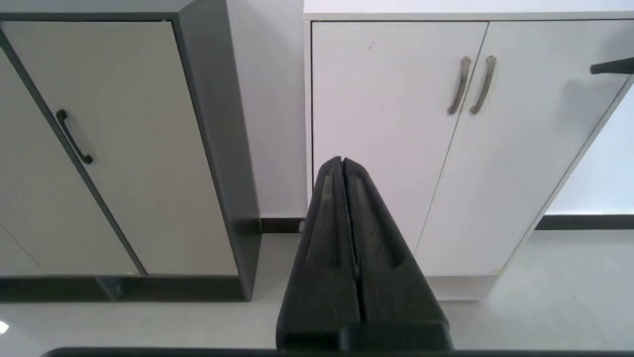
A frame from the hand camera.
**Question:** how far is it the floor @ (x=554, y=279) to point (x=615, y=225)
Use inches.
**Answer:** 15.4

**Question:** dist point (x=222, y=57) to the white cabinet @ (x=396, y=139)? Use inches.
**Answer:** 14.5

**Question:** camera-to-floor @ (x=554, y=279) minus camera-to-point (x=268, y=83)? Use inches.
**Answer:** 8.1

**Question:** Okay, how far behind point (x=102, y=113) does point (x=615, y=225) sit? Use inches.
**Answer:** 24.1

**Question:** Checking: how far is point (x=71, y=107) from point (x=102, y=113)? Use inches.
**Answer:** 1.8

**Question:** From this vantage point, how far off is the white cabinet @ (x=396, y=139)? Use inches.
**Answer:** 22.2

**Question:** How far back from point (x=71, y=107) is point (x=222, y=57) along the optical axis? Use inches.
**Answer:** 4.3

